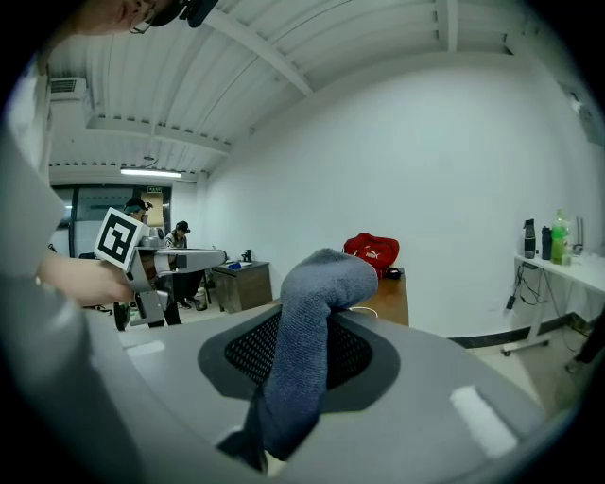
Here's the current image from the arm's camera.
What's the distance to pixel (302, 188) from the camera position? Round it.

5 ft

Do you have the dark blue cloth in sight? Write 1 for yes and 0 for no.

1

